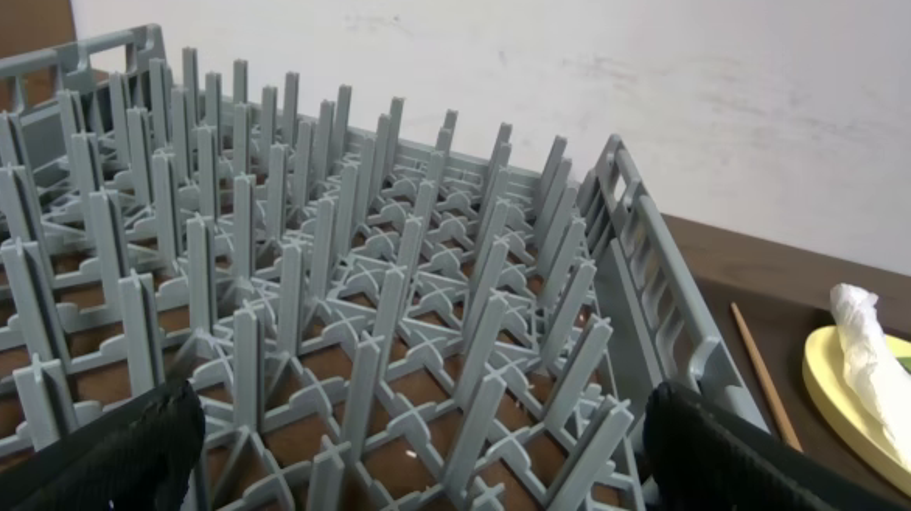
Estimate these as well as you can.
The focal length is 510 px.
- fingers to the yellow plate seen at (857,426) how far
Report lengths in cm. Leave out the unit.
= 39.7
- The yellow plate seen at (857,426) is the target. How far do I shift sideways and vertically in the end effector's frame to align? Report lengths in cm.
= right 29.8; down 19.5
